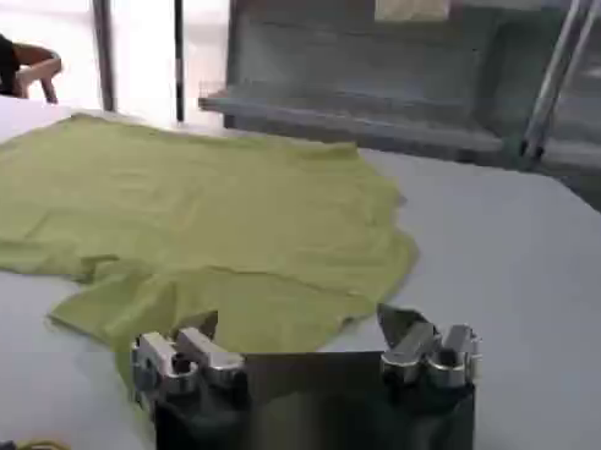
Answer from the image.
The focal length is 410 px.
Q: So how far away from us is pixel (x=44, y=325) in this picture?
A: 0.242 metres
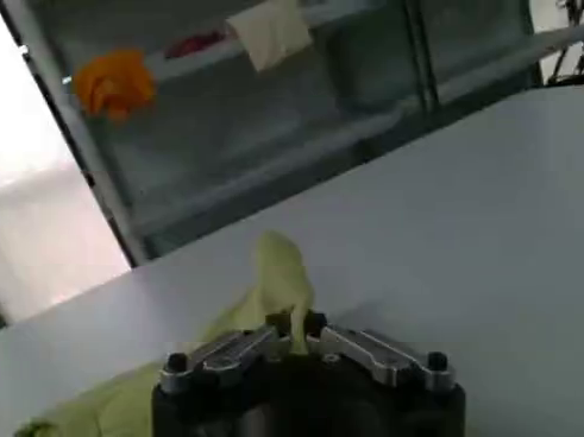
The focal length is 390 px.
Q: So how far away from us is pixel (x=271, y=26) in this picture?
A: 1.081 metres
